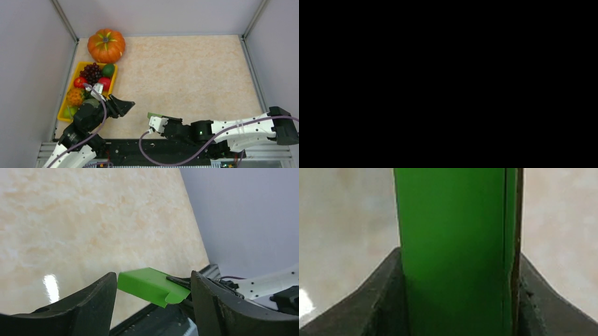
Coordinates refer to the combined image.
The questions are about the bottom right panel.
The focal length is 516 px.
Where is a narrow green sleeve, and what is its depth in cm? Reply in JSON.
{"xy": [449, 198], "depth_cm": 10.7}
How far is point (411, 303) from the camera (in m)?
0.113
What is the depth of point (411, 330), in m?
0.113
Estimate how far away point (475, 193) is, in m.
0.106
